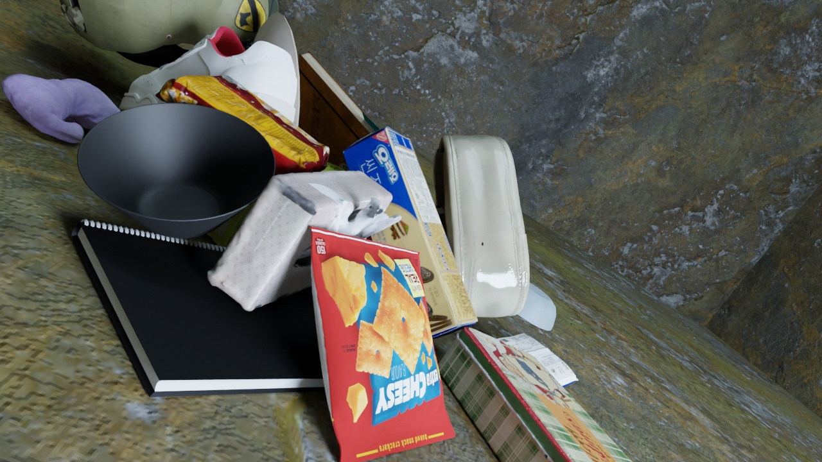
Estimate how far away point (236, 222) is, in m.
0.559
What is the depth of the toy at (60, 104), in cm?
52.8
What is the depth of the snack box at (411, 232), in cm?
57.8
